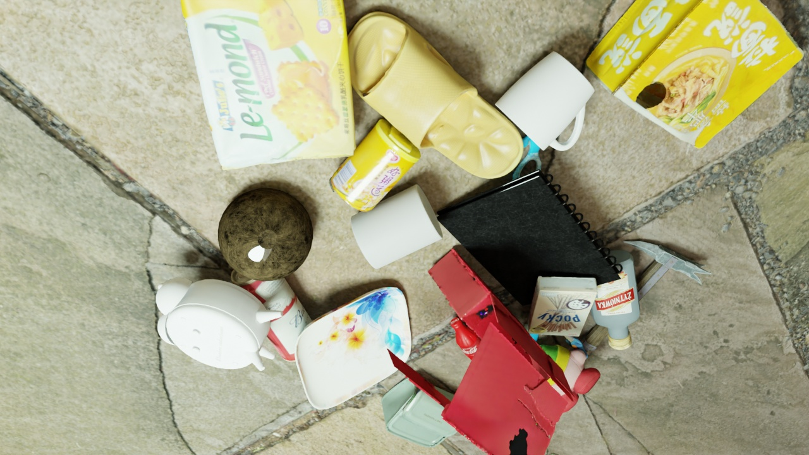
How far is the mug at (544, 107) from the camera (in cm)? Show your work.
Edge pixels: (517, 80), (577, 139)
True span ≈ 10.1 cm
Span in pixels = sqrt((577 - 517)^2 + (139 - 80)^2) = 84 px
Focal length ≈ 580 px
Depth = focal length * true span / span in pixels = 580 * 10.1 / 84 = 69.7 cm
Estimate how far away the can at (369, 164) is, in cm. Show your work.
Edge pixels: (403, 135), (346, 202)
True span ≈ 10.9 cm
Span in pixels = sqrt((403 - 346)^2 + (202 - 135)^2) = 88 px
Depth = focal length * true span / span in pixels = 580 * 10.9 / 88 = 71.8 cm
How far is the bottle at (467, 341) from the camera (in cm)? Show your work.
Edge pixels: (450, 323), (477, 351)
True span ≈ 6.2 cm
Span in pixels = sqrt((477 - 450)^2 + (351 - 323)^2) = 39 px
Depth = focal length * true span / span in pixels = 580 * 6.2 / 39 = 92.2 cm
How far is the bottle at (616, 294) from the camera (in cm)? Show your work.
Edge pixels: (631, 254), (609, 344)
True span ≈ 14.2 cm
Span in pixels = sqrt((631 - 609)^2 + (344 - 254)^2) = 93 px
Depth = focal length * true span / span in pixels = 580 * 14.2 / 93 = 88.6 cm
